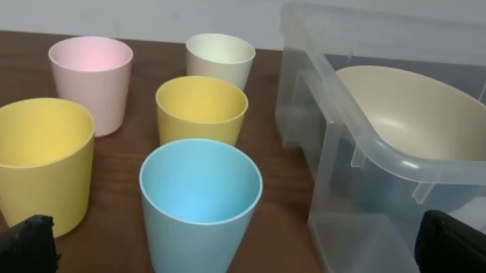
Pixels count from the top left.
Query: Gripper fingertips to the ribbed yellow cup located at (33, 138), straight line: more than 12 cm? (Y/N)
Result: Y
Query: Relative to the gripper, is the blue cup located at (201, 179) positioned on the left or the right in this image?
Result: Left
